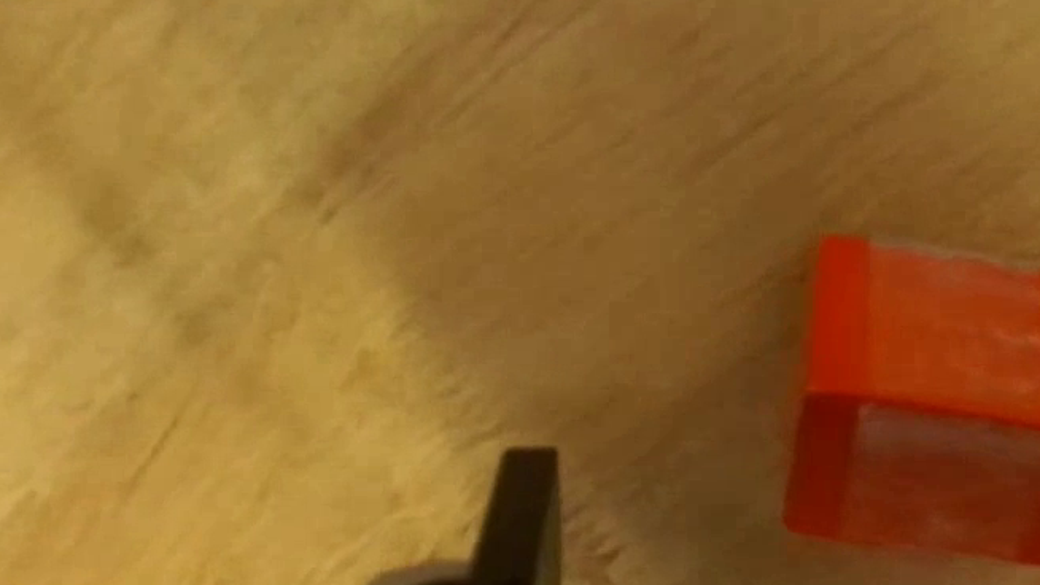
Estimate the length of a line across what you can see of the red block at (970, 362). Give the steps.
Real size ≈ 4.3 cm
Endpoints: (947, 552), (983, 259)
Size in pixels = √((983 - 947)² + (552 - 259)²) = 295 px
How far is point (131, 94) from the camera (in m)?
0.183
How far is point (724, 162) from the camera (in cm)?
17.3
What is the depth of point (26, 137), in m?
0.188
